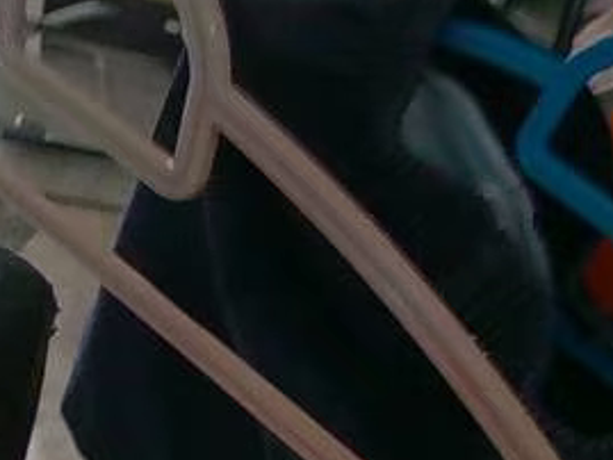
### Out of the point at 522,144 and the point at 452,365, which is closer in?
The point at 452,365 is the nearer one.

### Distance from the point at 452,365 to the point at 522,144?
Straight line: 9.3cm.

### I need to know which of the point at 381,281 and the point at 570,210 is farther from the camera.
I think the point at 570,210.

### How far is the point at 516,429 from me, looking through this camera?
It's about 21.3cm away.

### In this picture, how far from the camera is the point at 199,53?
I'd say 21.0cm.

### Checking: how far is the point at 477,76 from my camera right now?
28.8cm from the camera.

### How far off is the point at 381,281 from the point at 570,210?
I'd say 9.1cm.

